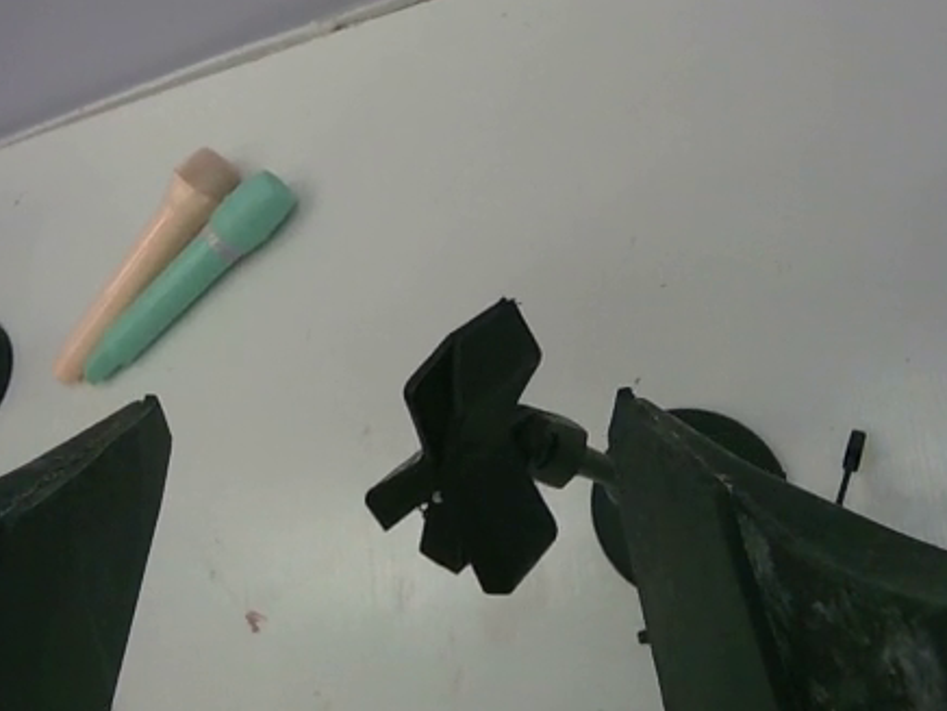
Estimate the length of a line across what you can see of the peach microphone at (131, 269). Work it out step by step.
Physical size ≈ 23.0 cm
Edge pixels: (54, 367), (222, 156)
Size in pixels = √((222 - 54)² + (367 - 156)²) = 270 px
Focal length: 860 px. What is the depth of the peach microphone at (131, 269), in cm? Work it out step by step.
Distance = focal length × physical size / size in pixels = 860 × 23.0 / 270 = 73.3 cm
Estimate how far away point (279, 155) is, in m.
0.711
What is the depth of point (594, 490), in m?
0.512
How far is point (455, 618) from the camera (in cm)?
53.1
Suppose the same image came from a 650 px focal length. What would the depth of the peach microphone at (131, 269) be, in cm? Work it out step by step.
Distance = focal length × physical size / size in pixels = 650 × 23.0 / 270 = 55.4 cm
